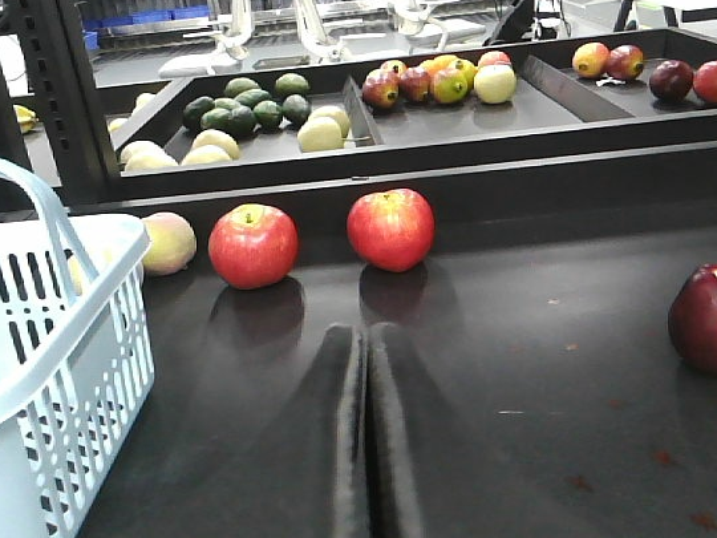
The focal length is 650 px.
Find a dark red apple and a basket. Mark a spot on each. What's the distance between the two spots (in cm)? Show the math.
Dark red apple: at (672, 80), depth ≈ 119.5 cm
Basket: at (49, 368), depth ≈ 37.8 cm
Offset in the image plane ≈ 80.8 cm
Depth offset = 119.5 - 37.8 = 81.7 cm
Straight-line distance = sqrt(offset in the image plane^2 + depth offset^2) = sqrt(80.8^2 + 81.7^2) = 114.9 cm
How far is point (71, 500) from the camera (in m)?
0.425
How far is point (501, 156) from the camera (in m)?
0.926
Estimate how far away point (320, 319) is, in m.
0.669
